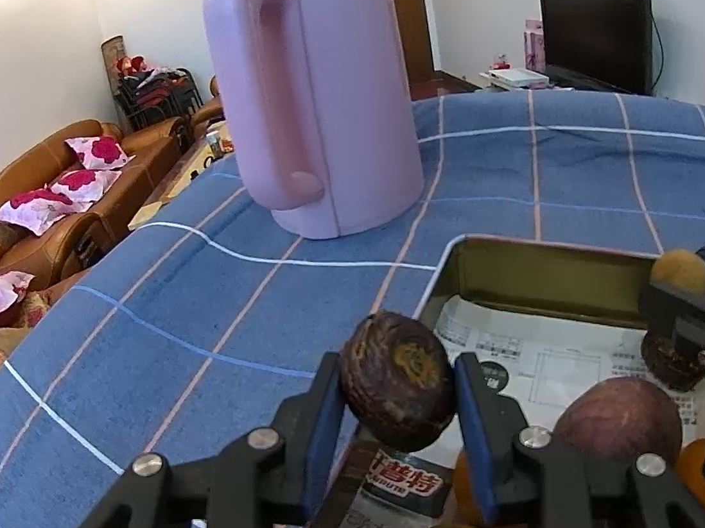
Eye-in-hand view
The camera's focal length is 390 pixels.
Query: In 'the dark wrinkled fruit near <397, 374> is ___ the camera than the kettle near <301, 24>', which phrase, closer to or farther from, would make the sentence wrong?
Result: Farther from
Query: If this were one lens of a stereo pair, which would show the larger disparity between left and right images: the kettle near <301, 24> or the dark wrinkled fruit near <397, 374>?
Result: The dark wrinkled fruit
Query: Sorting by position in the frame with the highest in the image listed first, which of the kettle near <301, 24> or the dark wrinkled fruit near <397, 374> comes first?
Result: The kettle
